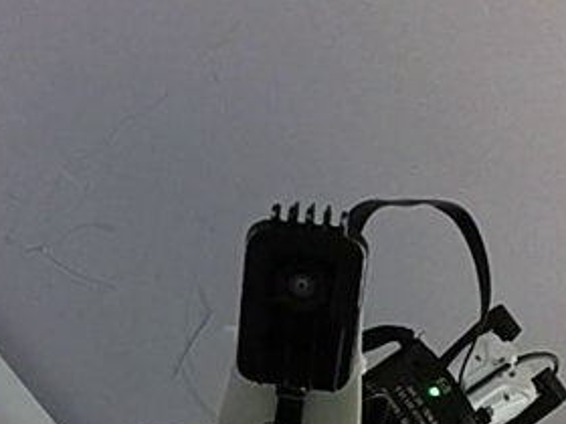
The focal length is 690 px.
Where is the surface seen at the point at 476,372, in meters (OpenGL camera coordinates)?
(0.145, -0.117, -0.491)

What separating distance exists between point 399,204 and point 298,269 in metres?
0.547

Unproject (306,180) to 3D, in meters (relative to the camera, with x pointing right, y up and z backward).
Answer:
(0.025, 0.033, -0.736)

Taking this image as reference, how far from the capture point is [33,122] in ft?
2.412

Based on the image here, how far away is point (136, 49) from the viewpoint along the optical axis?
2.394ft

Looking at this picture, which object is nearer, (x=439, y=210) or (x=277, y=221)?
(x=277, y=221)

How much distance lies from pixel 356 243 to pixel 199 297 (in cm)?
56.6

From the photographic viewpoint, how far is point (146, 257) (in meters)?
0.745

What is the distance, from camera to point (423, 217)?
73.7 cm

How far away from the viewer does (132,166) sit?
2.425 feet

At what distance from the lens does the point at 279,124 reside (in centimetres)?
73.4

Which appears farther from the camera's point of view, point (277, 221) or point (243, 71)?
point (243, 71)

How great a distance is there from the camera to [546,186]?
73.2 centimetres

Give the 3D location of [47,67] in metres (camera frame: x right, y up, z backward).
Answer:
(-0.260, 0.166, -0.731)

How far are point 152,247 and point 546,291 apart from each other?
44.5 cm

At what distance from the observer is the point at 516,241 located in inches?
29.01

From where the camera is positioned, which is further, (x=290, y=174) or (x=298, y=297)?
(x=290, y=174)

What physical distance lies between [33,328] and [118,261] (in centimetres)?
13.0

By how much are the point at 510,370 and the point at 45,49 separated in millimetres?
582

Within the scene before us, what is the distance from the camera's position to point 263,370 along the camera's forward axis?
0.692ft

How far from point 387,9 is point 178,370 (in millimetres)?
461
